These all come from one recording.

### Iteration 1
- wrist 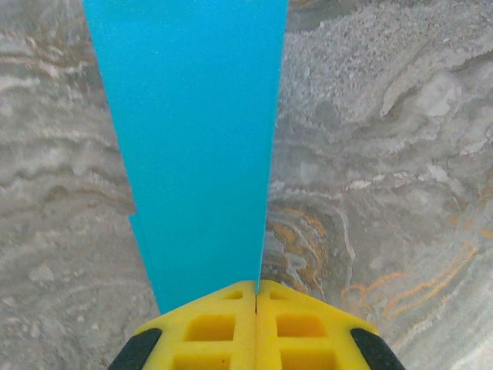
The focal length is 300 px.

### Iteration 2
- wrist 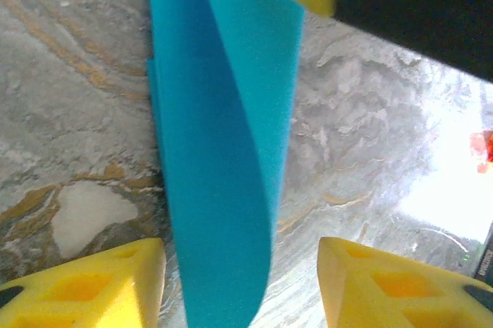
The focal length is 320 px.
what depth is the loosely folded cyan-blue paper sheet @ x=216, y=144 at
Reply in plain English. 0.091 m, roughly.
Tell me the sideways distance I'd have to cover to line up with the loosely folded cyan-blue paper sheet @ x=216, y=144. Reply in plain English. 0.007 m to the left to line up with the loosely folded cyan-blue paper sheet @ x=216, y=144.
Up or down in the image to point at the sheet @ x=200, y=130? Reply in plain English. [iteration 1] The answer is up.
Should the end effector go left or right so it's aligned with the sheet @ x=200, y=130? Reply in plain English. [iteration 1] Left, I think.
